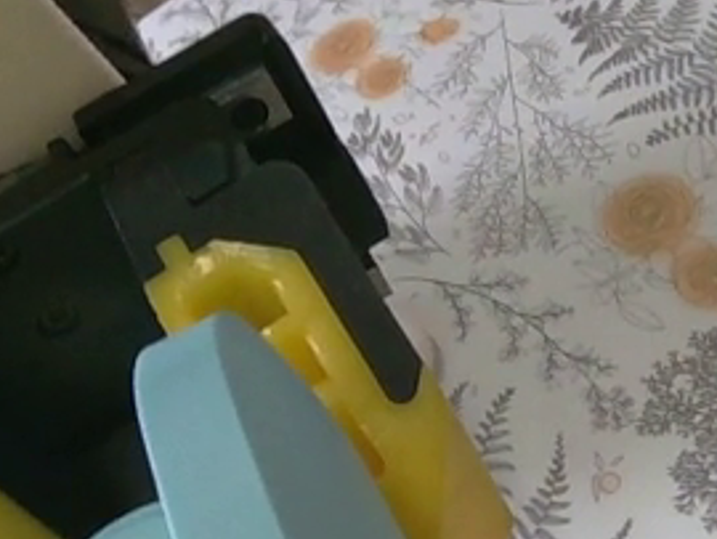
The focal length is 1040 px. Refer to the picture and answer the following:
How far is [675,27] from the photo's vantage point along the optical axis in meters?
0.47

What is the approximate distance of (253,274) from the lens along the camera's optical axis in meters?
0.13

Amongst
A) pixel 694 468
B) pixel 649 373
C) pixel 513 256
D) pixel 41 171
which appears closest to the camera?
pixel 41 171

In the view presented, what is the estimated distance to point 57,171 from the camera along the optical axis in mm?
154

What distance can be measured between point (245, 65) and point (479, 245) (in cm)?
29.3

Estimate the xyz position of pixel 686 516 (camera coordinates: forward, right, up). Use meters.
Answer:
(0.340, 0.110, -0.083)

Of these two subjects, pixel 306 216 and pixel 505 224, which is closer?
pixel 306 216

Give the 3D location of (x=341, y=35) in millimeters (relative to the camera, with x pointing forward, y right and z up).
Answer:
(570, -9, 128)

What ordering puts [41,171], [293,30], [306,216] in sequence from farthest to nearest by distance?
1. [293,30]
2. [41,171]
3. [306,216]

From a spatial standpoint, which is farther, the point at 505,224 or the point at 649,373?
the point at 505,224

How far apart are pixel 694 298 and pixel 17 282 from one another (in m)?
0.29

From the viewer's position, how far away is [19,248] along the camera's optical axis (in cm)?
15.1

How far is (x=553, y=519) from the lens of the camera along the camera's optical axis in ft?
1.19

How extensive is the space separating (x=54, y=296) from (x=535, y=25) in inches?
15.63

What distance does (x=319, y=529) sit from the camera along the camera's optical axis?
0.287 feet

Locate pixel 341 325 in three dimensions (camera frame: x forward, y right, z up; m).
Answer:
(0.127, -0.002, -0.007)

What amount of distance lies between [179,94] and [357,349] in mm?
58

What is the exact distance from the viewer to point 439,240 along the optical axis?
1.498ft

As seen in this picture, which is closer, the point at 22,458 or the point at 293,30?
the point at 22,458

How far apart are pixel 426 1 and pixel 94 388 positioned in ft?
1.41

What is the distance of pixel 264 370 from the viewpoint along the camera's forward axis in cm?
10.1

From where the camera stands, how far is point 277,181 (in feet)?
0.45

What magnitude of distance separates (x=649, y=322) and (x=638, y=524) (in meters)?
0.08
